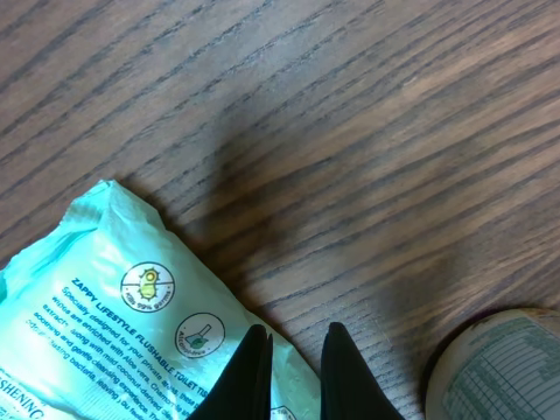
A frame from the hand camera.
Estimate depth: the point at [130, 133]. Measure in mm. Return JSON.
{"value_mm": 113}
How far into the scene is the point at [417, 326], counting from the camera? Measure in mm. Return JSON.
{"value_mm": 127}
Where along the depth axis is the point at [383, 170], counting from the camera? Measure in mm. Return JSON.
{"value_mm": 116}
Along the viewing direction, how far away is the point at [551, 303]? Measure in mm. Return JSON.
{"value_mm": 126}
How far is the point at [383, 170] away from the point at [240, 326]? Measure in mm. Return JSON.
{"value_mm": 63}
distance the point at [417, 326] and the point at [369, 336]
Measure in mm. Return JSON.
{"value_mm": 17}
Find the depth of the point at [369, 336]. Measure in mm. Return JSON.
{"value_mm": 127}
